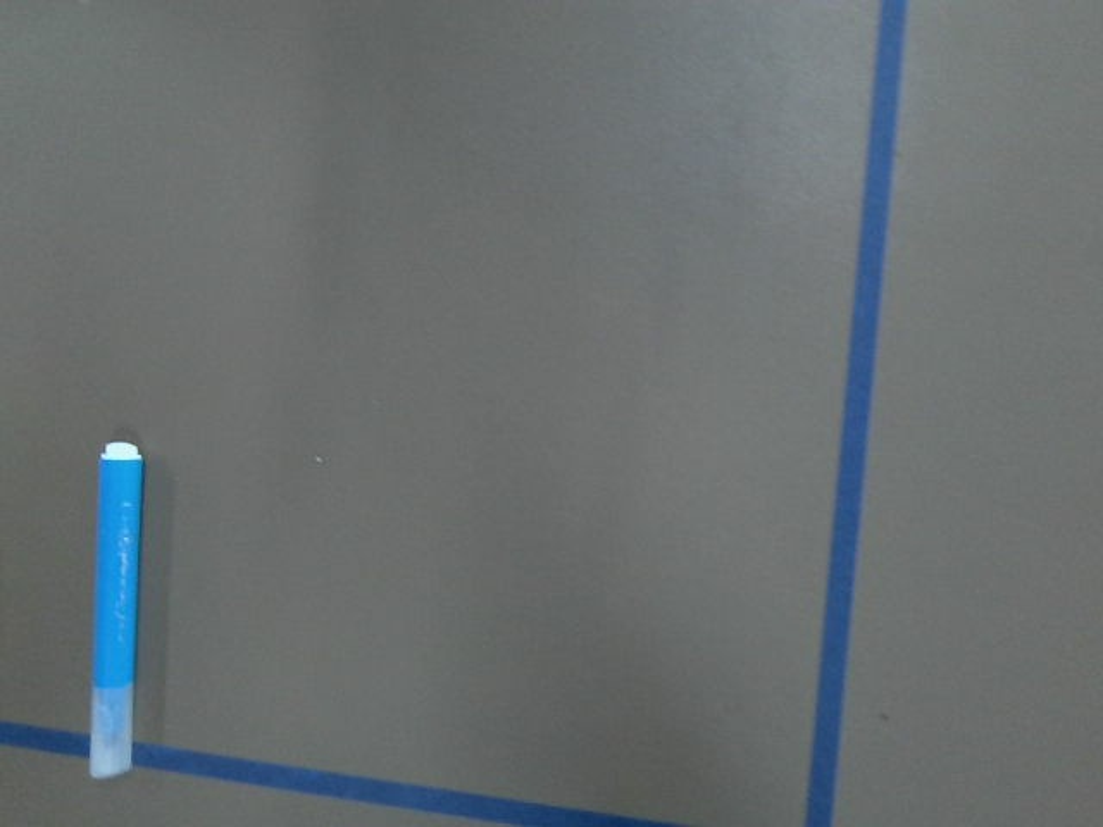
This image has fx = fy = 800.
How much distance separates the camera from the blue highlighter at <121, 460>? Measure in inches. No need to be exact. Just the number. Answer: 13
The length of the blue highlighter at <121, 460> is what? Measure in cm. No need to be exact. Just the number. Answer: 14
